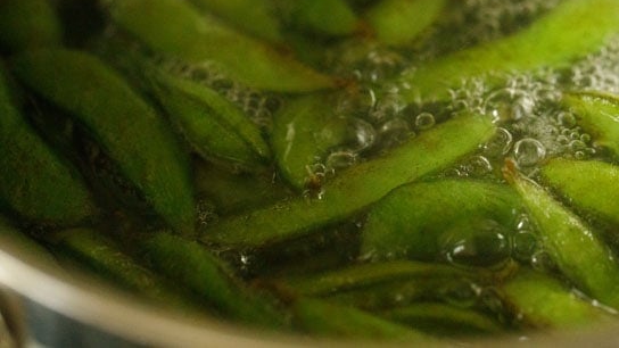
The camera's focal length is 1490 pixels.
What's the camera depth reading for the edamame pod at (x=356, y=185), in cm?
28.5 centimetres

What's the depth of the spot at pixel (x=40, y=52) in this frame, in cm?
30.9 centimetres

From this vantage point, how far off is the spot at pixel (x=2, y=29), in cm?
31.8 centimetres

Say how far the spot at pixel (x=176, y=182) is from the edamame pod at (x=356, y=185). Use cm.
3.5 centimetres

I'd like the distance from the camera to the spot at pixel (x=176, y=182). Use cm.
28.7 centimetres

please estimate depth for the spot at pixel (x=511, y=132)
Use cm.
30.0 centimetres

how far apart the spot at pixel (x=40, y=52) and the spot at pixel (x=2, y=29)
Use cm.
1.5 centimetres

